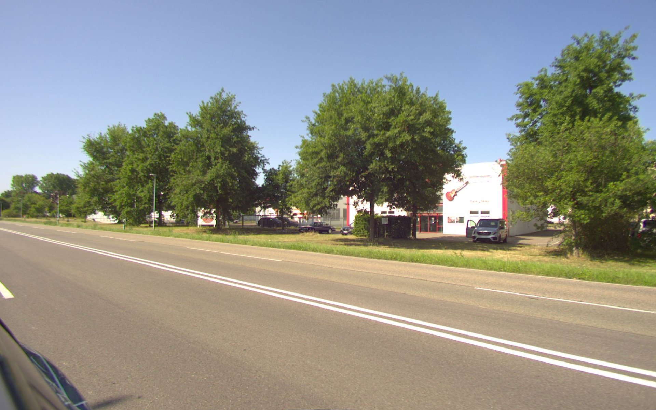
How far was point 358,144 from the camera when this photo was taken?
1941 centimetres

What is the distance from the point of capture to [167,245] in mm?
17452

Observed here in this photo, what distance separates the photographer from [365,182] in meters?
24.7

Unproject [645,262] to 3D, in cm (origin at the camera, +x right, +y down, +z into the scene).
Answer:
(1444, 254, 1525)

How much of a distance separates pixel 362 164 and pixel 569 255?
37.1 ft

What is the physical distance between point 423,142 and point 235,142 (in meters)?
21.9

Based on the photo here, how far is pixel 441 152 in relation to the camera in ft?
62.2

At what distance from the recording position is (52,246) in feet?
50.9

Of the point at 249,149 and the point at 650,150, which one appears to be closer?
the point at 650,150

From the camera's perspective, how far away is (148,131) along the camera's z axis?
45.1 m

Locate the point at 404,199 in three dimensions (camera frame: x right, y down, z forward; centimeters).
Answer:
(599, -35, 2500)

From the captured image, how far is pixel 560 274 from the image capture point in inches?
344

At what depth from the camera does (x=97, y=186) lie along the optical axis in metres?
50.7

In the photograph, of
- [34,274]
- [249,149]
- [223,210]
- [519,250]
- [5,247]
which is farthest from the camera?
[223,210]

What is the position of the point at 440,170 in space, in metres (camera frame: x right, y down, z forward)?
(7.33, -2.01, 21.21)

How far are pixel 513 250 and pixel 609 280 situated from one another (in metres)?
13.0

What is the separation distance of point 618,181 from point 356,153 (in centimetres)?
1237

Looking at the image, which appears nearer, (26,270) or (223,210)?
(26,270)

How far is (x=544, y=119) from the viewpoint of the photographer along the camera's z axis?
18.5 meters

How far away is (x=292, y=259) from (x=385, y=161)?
8815mm

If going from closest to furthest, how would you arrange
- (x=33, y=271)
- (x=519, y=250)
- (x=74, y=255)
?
(x=33, y=271) → (x=74, y=255) → (x=519, y=250)

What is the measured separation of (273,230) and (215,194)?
11.0 meters
